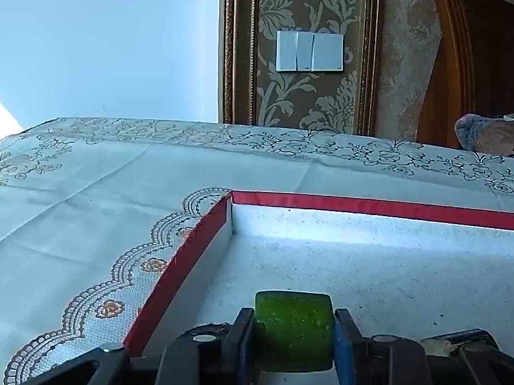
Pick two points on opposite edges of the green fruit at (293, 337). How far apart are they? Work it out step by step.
Real span ≈ 2.8 cm
Edge pixels: (293, 292), (293, 372)
Span in the image = 372 − 292 = 80 px
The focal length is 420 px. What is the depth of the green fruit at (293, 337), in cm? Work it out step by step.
Distance = focal length × real span / span in the image = 420 × 2.8 / 80 = 14.7 cm
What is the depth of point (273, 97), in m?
0.90
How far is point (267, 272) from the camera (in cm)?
27.7
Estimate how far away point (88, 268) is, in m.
0.27
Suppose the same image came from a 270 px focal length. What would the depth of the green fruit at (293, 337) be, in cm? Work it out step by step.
Distance = focal length × real span / span in the image = 270 × 2.8 / 80 = 9.4 cm
